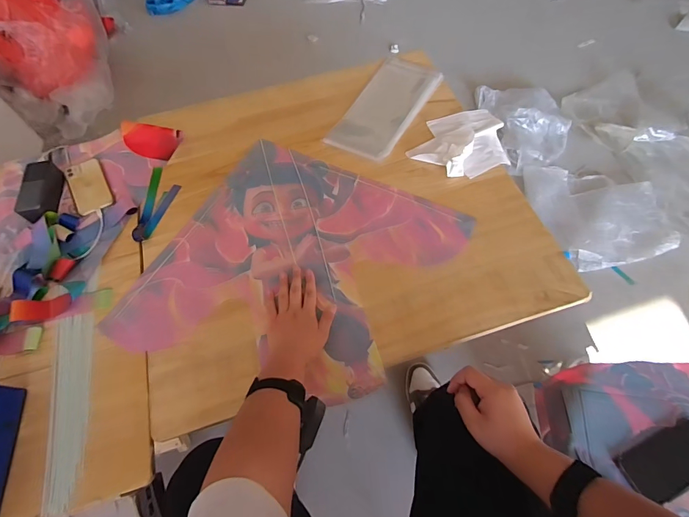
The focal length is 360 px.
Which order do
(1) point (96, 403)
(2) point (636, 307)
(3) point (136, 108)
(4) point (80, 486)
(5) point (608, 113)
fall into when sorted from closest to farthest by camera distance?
(4) point (80, 486), (1) point (96, 403), (2) point (636, 307), (5) point (608, 113), (3) point (136, 108)

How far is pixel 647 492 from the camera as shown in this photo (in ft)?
1.894

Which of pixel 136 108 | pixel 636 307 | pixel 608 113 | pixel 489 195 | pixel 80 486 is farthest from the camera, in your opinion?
pixel 136 108

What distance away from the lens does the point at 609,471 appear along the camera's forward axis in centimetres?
58.4

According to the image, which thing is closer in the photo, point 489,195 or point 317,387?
point 317,387

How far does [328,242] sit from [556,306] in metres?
0.426

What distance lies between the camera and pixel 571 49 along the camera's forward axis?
1612 millimetres

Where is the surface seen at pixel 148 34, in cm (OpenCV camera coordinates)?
(-103.5, -118.3, 192.7)

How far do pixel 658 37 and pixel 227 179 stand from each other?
197.4 centimetres

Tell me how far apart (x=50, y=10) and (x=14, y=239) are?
1330mm

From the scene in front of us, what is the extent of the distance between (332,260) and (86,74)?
1.644 m

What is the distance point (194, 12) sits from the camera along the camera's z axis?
77.98 inches

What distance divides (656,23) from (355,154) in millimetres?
1780

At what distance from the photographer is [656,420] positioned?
0.622 m

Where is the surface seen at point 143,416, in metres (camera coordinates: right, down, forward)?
(-0.321, 0.252, 0.582)

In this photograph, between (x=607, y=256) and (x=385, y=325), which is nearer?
(x=385, y=325)

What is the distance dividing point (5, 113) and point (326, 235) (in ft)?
4.878

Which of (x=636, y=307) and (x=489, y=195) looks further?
(x=636, y=307)

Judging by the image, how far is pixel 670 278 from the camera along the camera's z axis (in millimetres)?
1157

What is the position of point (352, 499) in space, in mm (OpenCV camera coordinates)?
(20, 633, 957)

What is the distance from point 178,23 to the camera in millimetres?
1970

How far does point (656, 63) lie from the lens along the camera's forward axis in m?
1.497

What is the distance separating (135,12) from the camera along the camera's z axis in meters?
1.974
